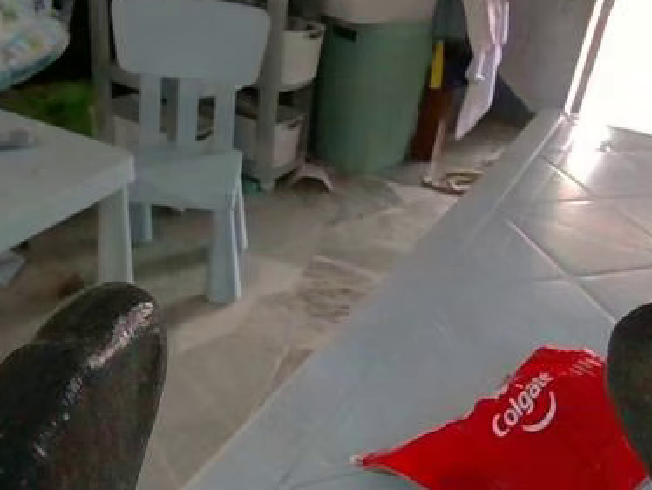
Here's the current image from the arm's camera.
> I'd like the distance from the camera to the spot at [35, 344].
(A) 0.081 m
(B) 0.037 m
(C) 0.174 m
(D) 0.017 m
(A)
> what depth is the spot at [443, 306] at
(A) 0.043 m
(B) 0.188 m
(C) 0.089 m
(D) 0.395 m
(D)
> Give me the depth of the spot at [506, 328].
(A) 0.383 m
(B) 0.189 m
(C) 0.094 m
(A)
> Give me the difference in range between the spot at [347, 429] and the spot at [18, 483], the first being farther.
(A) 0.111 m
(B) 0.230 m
(B)
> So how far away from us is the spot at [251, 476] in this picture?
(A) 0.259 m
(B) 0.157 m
(A)
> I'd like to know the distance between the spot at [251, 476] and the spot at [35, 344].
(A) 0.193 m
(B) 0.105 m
(A)
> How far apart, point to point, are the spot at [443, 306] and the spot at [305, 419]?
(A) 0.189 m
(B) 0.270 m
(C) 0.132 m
(C)
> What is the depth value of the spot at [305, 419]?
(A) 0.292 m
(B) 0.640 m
(A)
